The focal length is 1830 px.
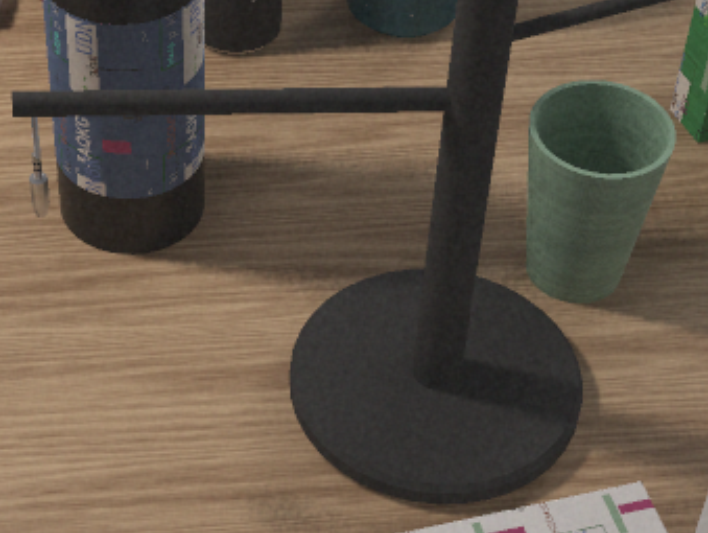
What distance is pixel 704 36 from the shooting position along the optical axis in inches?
38.47

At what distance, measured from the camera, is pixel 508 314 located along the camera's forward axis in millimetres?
900

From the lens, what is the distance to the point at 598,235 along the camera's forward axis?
2.896 feet

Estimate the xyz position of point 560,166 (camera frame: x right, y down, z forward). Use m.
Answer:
(0.096, -0.046, 0.854)

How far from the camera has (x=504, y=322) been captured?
896 mm

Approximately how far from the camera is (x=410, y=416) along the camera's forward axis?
85.2 centimetres

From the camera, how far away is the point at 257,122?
100.7 centimetres

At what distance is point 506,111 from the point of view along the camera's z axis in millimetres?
1024

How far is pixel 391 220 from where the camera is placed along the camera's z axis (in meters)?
0.960

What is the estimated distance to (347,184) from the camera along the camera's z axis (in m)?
0.976
